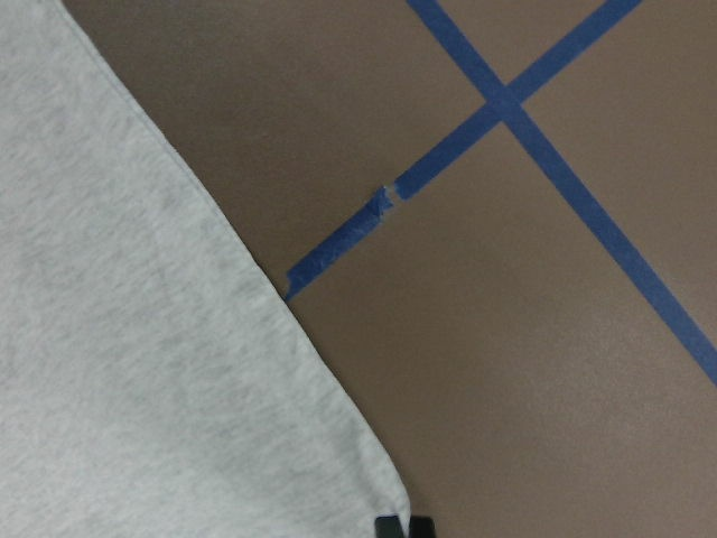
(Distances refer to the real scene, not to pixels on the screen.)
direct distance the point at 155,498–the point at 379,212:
15 centimetres
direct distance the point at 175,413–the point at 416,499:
11 centimetres
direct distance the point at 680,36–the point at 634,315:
12 centimetres
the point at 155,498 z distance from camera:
22 centimetres
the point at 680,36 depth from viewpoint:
22 centimetres
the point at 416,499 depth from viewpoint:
23 centimetres
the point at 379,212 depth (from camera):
22 centimetres
